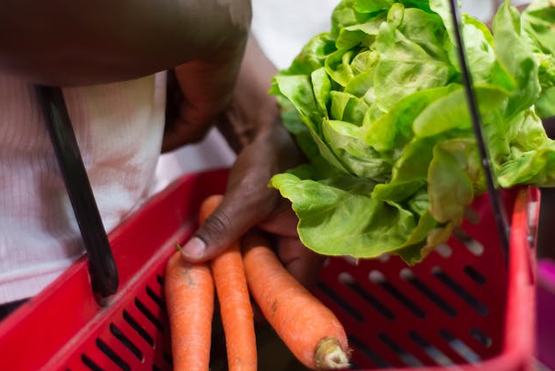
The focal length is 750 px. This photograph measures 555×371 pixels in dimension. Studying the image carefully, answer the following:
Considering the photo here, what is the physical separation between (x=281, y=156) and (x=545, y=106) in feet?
0.93

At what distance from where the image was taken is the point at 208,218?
2.45ft

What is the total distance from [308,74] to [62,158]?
0.95 feet

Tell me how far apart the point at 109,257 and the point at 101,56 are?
206 mm

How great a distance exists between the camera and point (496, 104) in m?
0.57

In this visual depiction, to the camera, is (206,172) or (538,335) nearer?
(206,172)

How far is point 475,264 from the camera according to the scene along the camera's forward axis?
785 millimetres

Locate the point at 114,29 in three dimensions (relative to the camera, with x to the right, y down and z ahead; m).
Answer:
(-0.10, -0.10, 0.49)

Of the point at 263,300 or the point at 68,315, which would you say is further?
the point at 263,300

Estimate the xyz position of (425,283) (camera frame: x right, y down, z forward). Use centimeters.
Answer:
(16, 11, 82)

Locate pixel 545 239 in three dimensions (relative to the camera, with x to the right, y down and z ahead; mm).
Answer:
(757, 153, 2121)

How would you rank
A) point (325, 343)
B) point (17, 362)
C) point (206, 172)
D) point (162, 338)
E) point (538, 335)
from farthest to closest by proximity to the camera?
point (538, 335), point (206, 172), point (162, 338), point (325, 343), point (17, 362)

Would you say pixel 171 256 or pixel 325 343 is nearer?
pixel 325 343

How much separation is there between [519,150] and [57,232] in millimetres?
431

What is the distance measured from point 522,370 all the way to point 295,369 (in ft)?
1.43

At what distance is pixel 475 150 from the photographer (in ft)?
1.97

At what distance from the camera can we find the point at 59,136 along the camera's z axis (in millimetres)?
595

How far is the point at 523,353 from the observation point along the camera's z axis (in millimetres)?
395

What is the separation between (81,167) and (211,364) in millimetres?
243

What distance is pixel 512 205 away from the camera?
73 cm

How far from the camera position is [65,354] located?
0.58 meters

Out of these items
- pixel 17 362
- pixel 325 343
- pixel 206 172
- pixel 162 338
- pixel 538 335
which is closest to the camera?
pixel 17 362

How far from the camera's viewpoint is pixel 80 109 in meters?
0.64
